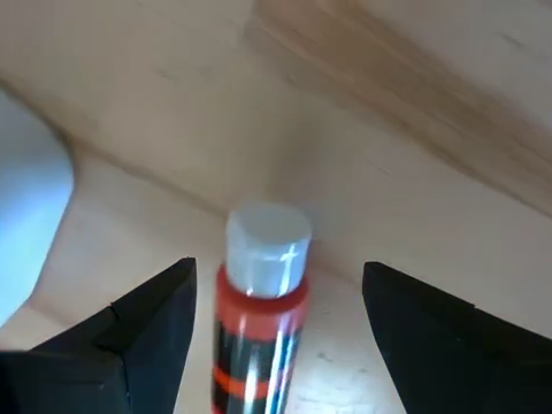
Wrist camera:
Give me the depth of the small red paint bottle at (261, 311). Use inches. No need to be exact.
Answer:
5 inches
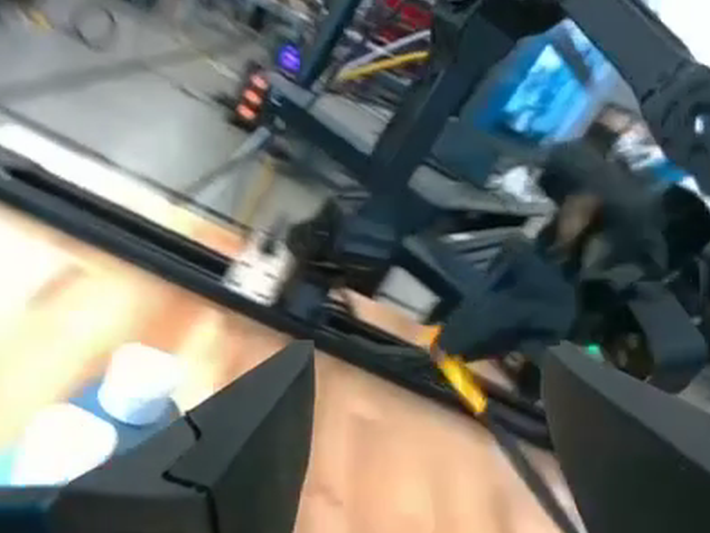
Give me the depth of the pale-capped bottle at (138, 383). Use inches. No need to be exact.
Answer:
10 inches
